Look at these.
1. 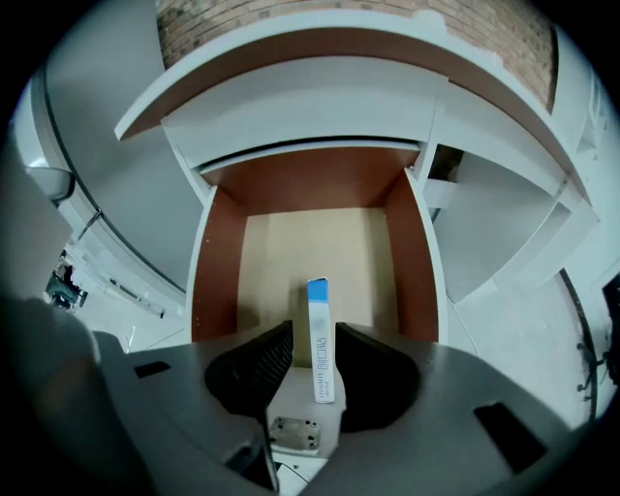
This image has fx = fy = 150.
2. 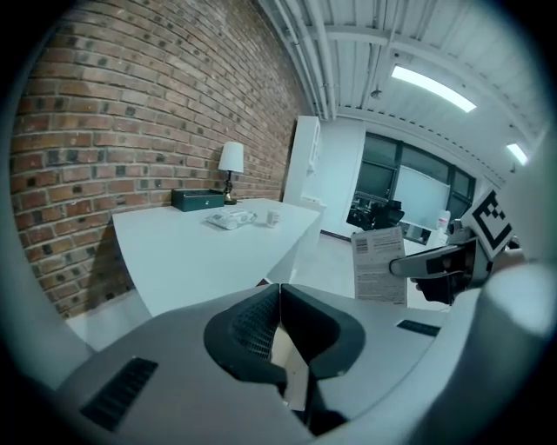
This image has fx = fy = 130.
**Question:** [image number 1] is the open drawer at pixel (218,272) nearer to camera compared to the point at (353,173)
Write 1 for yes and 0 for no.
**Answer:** 0

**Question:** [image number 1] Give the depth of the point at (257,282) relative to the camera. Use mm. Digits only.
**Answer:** 255

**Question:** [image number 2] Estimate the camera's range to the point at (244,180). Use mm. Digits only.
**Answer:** 1103

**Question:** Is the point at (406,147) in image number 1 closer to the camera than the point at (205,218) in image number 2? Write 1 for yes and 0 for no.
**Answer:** 1

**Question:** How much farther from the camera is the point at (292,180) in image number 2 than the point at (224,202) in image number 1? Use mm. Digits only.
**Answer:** 1629

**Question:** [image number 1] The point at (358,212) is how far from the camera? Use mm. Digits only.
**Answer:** 263

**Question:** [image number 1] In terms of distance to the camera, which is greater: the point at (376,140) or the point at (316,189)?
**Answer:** point at (316,189)

